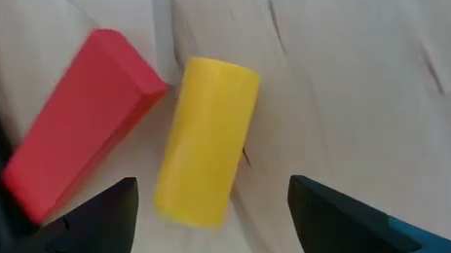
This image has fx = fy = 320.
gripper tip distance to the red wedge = 2 in
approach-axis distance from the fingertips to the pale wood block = 1 in
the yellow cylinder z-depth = 4 in
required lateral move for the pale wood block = left
